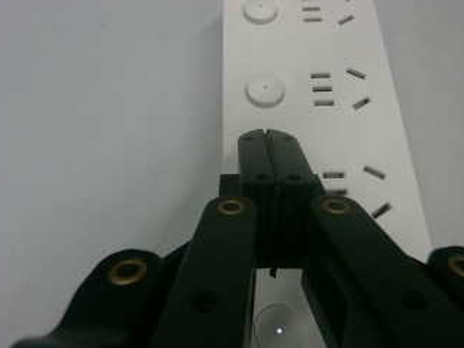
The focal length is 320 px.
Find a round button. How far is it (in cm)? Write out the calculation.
Position in the image: (266, 90)
Edges: (245, 90), (283, 90)
Apparent span = 283 - 245 = 38 px
Actual span ≈ 1.5 cm
Distance = focal length × actual span / apparent span = 320 × 1.5 / 38 = 12.6 cm
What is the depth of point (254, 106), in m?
0.123
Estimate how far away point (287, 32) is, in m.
0.136
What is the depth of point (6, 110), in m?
0.159
